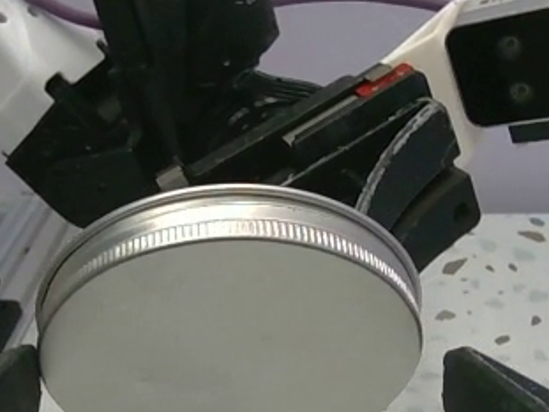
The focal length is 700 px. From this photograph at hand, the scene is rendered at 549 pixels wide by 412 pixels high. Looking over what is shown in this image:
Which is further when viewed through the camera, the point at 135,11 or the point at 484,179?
the point at 484,179

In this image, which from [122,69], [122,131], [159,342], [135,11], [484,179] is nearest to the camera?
[159,342]

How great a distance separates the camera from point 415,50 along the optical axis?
0.25 metres

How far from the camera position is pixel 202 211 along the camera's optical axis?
122 millimetres

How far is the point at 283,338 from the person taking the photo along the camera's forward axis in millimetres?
136

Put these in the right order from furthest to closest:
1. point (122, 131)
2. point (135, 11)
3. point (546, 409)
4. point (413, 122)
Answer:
1. point (122, 131)
2. point (135, 11)
3. point (413, 122)
4. point (546, 409)

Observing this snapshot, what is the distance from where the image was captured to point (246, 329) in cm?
13.3

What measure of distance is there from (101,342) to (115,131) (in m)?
0.20

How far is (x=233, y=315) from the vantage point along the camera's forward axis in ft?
0.43

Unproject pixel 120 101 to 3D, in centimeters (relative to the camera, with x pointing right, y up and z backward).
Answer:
(-6.8, 4.5, -31.0)

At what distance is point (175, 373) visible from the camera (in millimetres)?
140

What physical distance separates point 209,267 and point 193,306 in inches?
0.41

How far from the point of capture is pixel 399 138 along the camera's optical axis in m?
0.22

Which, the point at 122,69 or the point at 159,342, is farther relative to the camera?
the point at 122,69

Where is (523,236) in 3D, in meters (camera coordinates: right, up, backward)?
(0.236, -0.030, -0.669)

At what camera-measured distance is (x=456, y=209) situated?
244 mm

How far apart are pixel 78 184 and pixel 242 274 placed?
220mm

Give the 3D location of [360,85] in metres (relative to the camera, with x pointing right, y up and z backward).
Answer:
(0.029, 0.040, -0.241)

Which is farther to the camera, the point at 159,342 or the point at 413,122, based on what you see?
the point at 413,122

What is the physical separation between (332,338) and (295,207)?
0.03 metres

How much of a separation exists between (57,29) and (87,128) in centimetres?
5.3

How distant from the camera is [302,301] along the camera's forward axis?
0.13 meters

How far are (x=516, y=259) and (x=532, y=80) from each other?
1.396 feet
